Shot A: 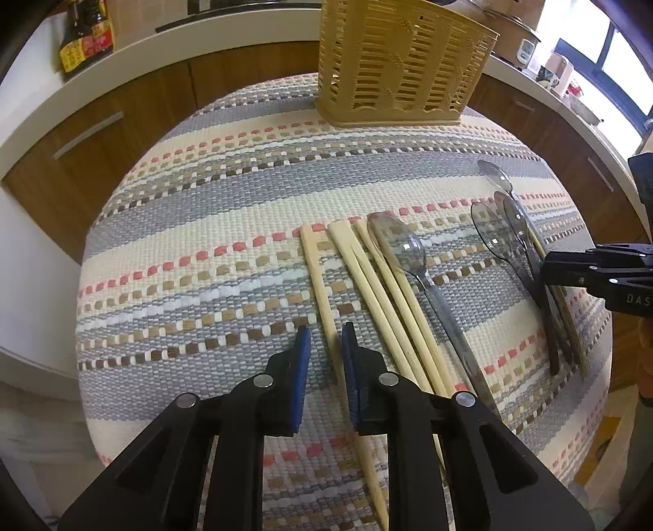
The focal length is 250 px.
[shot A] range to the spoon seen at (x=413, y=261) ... 0.154 m.
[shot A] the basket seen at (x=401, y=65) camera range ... 0.159 m.
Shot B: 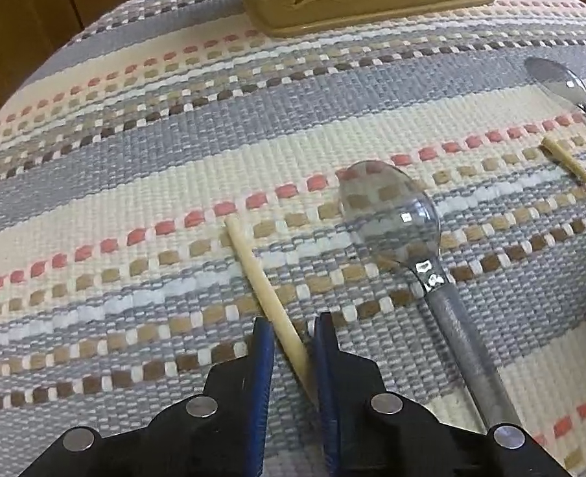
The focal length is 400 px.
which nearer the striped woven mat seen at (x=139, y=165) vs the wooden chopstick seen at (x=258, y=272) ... The wooden chopstick.
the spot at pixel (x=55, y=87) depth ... 0.215 m.
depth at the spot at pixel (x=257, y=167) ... 0.167 m.
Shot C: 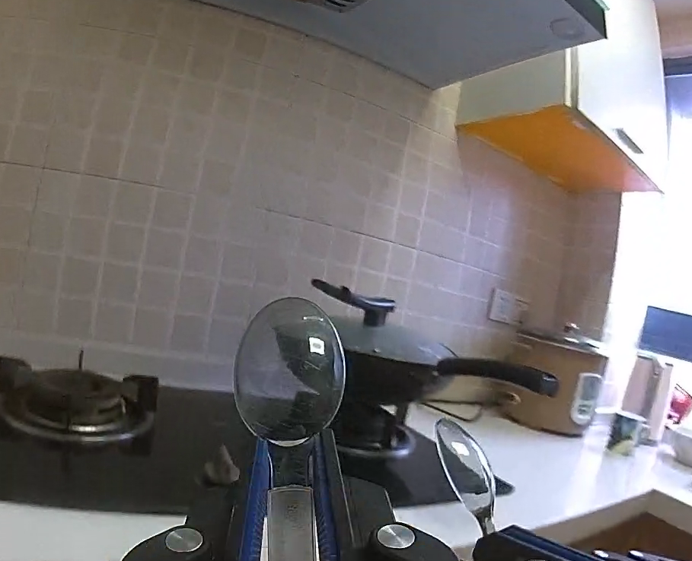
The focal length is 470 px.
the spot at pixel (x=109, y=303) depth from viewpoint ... 0.775 m.
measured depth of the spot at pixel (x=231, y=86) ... 0.856 m.
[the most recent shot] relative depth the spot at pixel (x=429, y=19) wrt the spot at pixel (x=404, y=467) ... 0.193 m.
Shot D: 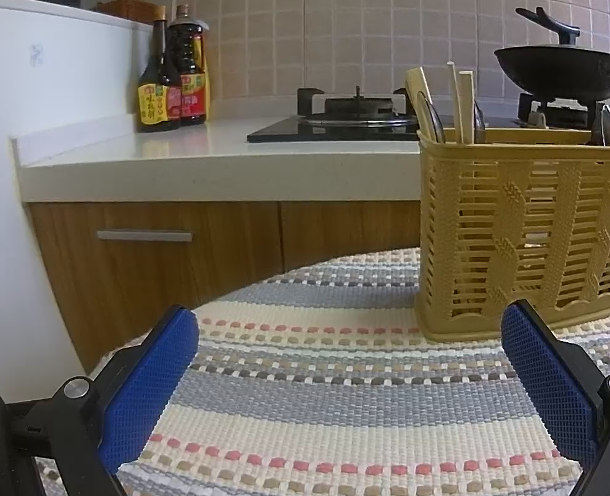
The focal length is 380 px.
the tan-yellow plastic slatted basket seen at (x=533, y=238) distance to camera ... 0.217 m.
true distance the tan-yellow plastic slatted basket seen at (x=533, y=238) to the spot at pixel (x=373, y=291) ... 0.153 m.
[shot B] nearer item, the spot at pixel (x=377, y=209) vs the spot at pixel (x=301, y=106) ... The spot at pixel (x=377, y=209).
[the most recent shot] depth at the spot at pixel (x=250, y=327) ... 0.302 m.
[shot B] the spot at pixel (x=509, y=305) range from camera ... 0.130 m.
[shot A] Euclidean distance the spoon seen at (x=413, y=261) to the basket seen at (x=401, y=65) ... 0.175 m.
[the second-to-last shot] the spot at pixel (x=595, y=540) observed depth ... 0.605 m.
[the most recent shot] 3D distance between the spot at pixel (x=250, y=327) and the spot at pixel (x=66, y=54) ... 0.567 m.
